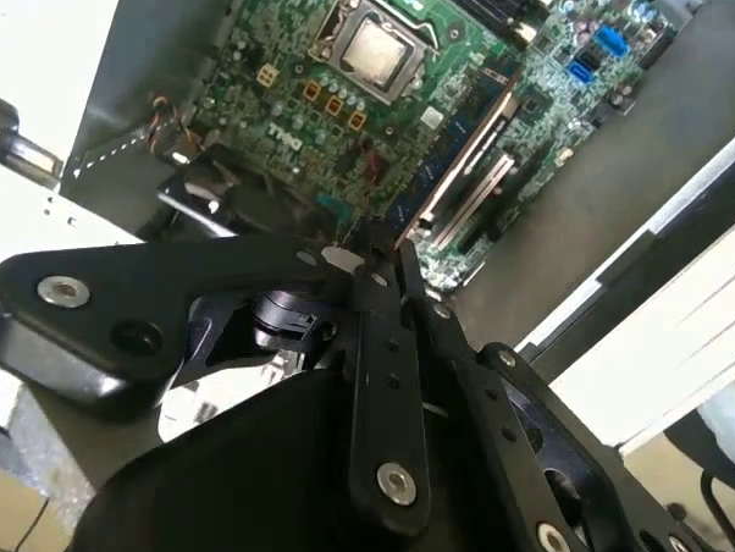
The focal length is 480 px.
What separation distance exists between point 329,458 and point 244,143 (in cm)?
32.6

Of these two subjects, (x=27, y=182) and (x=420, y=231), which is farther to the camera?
(x=420, y=231)

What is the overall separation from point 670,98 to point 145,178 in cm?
31.2

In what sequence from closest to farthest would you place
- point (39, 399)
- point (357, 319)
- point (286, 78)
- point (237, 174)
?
point (39, 399)
point (357, 319)
point (237, 174)
point (286, 78)

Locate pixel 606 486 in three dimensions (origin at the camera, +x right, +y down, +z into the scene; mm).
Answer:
(43, 38, 87)

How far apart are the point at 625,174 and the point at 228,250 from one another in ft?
0.888

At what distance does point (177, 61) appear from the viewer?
0.288m

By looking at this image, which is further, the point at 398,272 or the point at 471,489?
the point at 398,272

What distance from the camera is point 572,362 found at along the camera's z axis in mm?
249

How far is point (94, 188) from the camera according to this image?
241 millimetres

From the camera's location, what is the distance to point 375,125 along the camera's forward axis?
347mm

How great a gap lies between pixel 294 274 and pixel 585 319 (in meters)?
0.182

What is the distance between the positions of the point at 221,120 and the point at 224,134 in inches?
0.61

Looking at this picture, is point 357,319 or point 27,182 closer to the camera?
point 357,319

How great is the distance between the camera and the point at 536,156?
1.145 ft

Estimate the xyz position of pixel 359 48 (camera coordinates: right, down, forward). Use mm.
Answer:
(-5, -151, 318)

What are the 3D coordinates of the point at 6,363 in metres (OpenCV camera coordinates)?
(-0.049, 0.012, 0.065)

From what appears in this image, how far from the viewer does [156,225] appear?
24.1 cm

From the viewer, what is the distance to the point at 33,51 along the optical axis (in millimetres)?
199

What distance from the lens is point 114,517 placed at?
0.166ft

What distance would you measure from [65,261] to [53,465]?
29mm

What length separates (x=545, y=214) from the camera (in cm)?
34.7

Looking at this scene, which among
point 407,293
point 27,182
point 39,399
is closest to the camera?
point 39,399
